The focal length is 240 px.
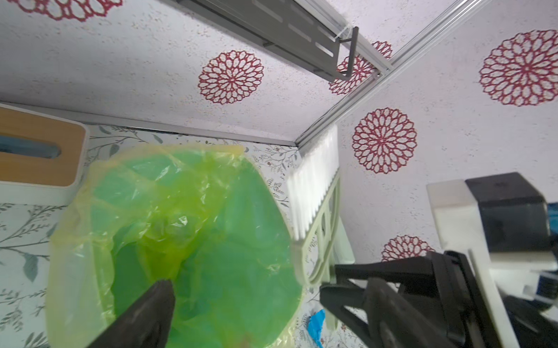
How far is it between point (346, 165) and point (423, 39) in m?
0.421

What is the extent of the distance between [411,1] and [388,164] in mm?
415

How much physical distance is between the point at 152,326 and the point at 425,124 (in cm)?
78.4

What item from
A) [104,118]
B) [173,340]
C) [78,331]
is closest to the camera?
[78,331]

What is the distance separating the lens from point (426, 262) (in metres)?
0.193

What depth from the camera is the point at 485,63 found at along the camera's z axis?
23.06 inches

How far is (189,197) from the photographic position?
0.306 meters

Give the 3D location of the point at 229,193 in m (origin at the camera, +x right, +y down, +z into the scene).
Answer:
(-0.072, 0.025, 0.336)

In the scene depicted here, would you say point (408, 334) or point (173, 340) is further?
point (173, 340)

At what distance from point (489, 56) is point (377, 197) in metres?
0.447

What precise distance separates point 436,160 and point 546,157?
7.75 inches

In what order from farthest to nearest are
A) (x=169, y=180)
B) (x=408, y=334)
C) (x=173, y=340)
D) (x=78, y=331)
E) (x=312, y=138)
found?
(x=312, y=138) > (x=173, y=340) > (x=169, y=180) > (x=78, y=331) > (x=408, y=334)

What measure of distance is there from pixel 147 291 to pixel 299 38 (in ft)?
1.518

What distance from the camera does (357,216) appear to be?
857 millimetres

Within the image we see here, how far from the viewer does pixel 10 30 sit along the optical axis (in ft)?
1.053

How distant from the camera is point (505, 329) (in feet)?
0.466

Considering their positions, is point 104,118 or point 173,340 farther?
point 104,118

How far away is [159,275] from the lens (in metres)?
0.399

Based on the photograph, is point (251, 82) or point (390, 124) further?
point (390, 124)

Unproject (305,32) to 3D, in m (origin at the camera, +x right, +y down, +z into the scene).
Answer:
(0.052, -0.267, 0.460)

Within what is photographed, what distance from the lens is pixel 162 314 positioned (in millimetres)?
86

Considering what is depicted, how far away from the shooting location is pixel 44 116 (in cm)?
36.3

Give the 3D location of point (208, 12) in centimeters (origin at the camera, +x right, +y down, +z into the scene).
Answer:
(-9.7, -20.9, 31.0)
